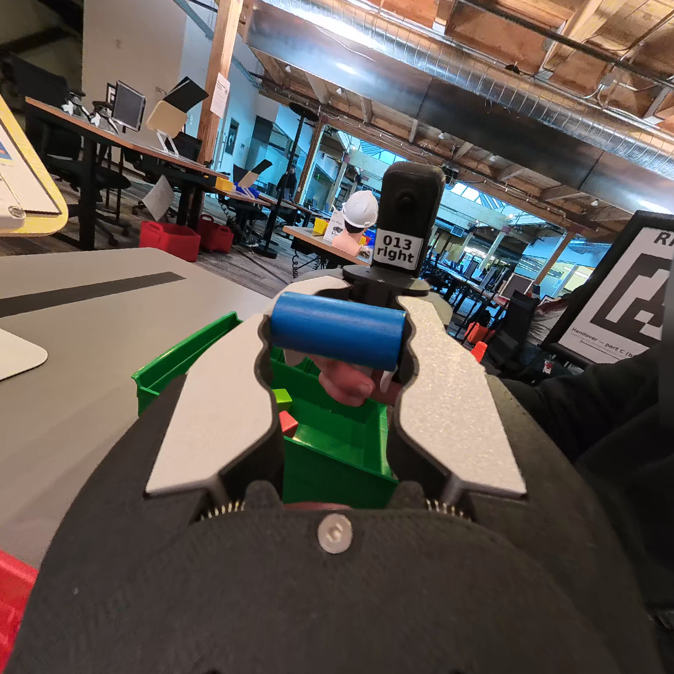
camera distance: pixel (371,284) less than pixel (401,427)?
no
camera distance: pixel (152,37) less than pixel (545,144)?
no
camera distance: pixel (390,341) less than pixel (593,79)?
yes
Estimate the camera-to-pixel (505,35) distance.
3.01 metres
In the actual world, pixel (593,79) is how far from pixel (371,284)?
4.65 metres
